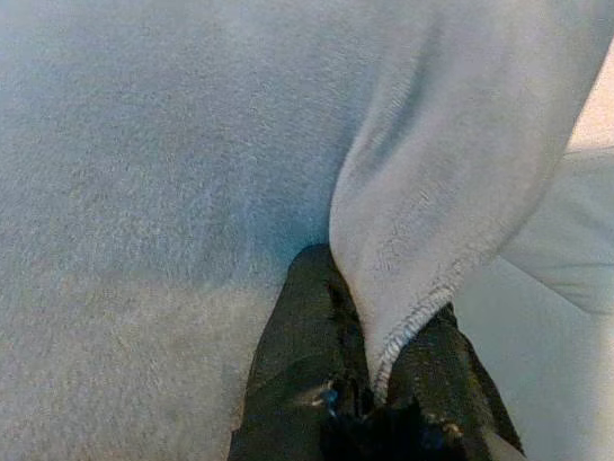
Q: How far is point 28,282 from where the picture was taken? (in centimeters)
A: 7.9
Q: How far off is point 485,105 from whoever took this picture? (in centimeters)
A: 9.0
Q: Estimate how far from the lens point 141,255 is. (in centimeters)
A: 8.6
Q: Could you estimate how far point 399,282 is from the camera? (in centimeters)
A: 7.1
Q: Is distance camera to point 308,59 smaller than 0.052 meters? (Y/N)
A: N.
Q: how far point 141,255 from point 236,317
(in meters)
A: 0.021
